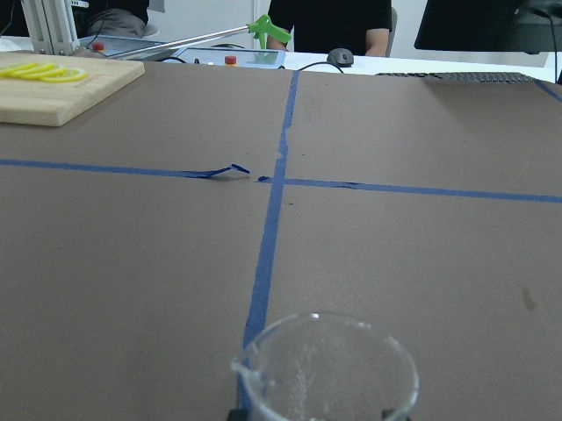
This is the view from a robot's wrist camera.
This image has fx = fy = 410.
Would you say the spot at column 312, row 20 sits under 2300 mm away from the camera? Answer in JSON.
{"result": true}
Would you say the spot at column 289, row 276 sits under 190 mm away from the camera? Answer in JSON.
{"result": false}
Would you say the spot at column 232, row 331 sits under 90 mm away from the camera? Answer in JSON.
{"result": false}
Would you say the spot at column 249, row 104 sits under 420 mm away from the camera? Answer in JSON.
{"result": false}
